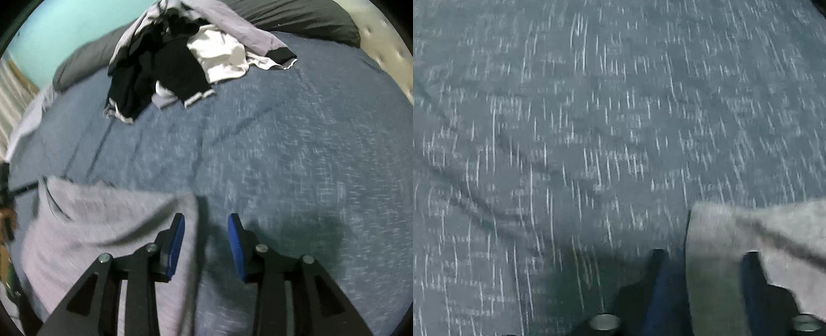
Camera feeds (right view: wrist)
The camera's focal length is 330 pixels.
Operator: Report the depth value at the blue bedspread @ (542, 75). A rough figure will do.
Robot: 18 cm from the camera.
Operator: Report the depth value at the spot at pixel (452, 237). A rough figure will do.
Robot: 14 cm from the camera.
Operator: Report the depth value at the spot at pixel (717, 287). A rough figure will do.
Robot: 14 cm from the camera.
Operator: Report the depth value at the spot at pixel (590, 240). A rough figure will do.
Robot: 15 cm from the camera.
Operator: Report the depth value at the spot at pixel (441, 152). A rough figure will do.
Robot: 16 cm from the camera.
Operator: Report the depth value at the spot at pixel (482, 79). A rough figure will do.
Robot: 18 cm from the camera.
